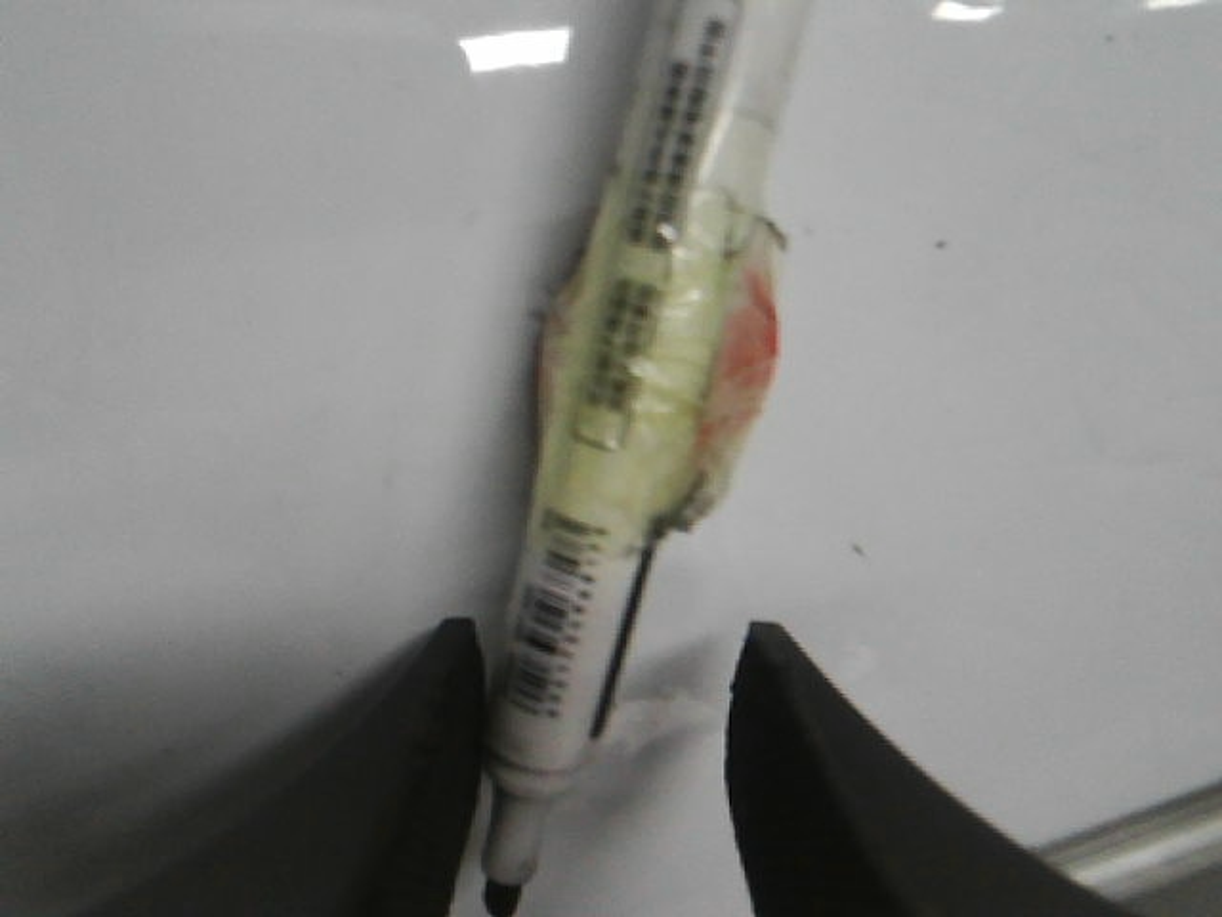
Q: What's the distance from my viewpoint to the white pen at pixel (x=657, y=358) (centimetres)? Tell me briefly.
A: That's 9.3 cm.
